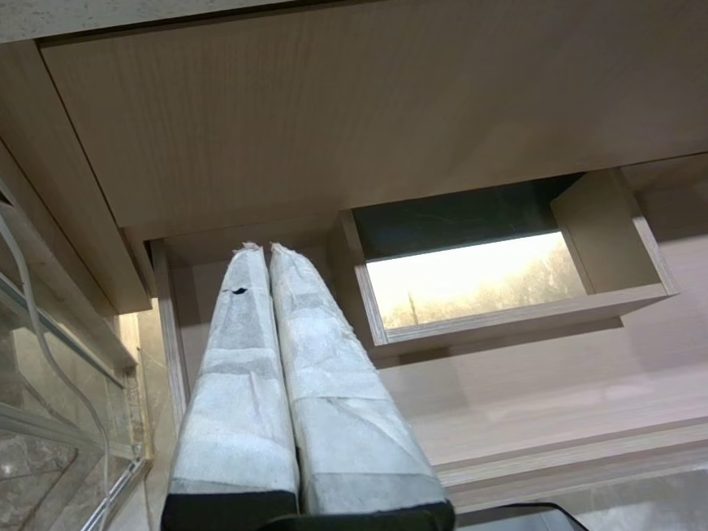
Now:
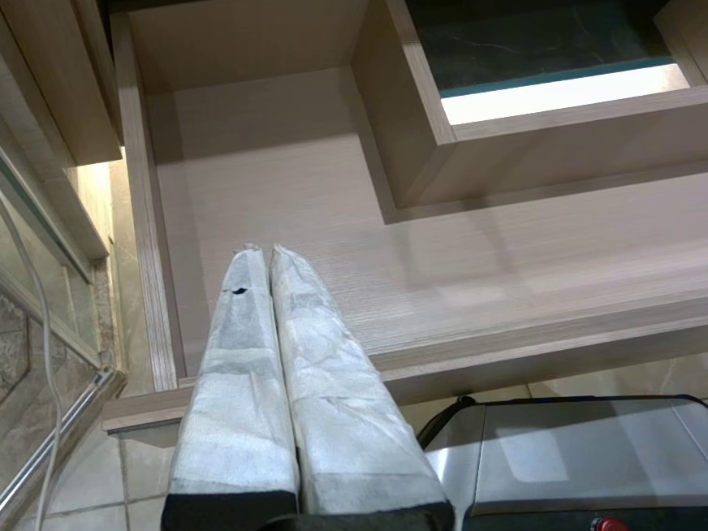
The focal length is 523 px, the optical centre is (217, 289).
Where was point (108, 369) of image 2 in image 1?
[139, 458]
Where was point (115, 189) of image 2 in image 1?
hidden
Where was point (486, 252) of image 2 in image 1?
[420, 394]
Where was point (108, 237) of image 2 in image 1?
[136, 348]
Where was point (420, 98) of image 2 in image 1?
[367, 306]
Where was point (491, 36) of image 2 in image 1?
[435, 211]
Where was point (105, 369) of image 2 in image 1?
[137, 459]
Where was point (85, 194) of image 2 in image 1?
[123, 329]
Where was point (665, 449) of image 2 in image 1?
out of view
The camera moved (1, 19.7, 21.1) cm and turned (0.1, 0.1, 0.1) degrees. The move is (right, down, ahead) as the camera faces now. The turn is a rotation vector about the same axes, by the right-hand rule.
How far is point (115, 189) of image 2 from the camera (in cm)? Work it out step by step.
In image 1: hidden, so can't triangulate
Estimated depth ≈ 89.2 cm
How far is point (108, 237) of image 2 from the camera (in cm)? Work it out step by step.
In image 1: (136, 348)
Lens distortion: small
With the camera's turn undone = (136, 348) rotated by (-0.1, -0.1, -0.1) degrees = (135, 349)
Shift in y = 349 - 237 = 112 px
Pixels from centre = 349 - 289 = 60 px
Depth = (focal length * move down - pixels from centre * move ahead) / shift = (523 * 19.7 - 60 * 21.1) / 112 = (10303.1 - 1266) / 112 = 9037.1 / 112 = 80.7 cm
